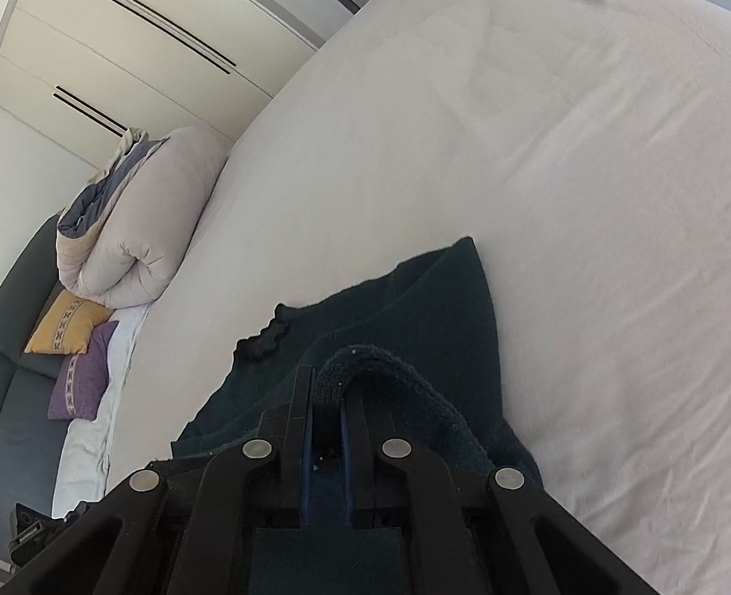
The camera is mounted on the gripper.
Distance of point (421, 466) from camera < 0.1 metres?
Yes
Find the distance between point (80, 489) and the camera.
Close to 0.952 metres.
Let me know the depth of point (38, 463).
Roughly 1.098 metres.
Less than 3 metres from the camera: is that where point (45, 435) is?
Yes
